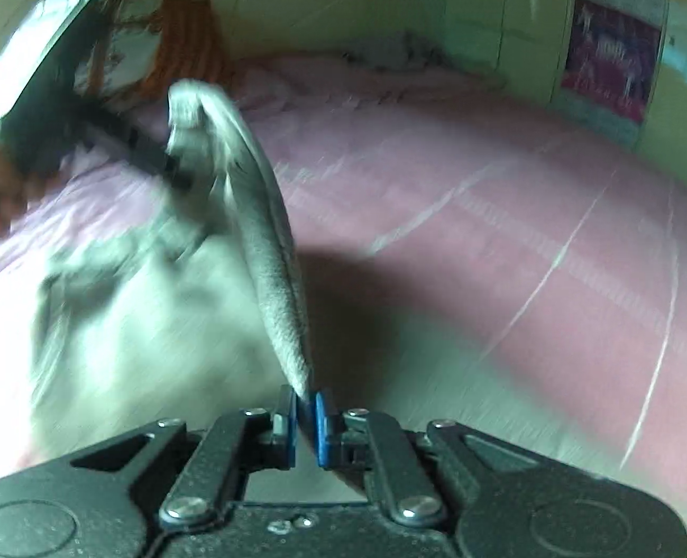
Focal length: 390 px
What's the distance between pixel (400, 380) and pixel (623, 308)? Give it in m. Approx. 0.31 metres
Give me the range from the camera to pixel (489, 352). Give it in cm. Approx. 31 centimetres
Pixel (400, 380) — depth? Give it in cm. Approx. 28 centimetres
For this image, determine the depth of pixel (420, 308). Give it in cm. Approx. 35 centimetres
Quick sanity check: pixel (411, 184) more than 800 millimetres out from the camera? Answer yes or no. No
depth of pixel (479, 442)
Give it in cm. Approx. 8 centimetres
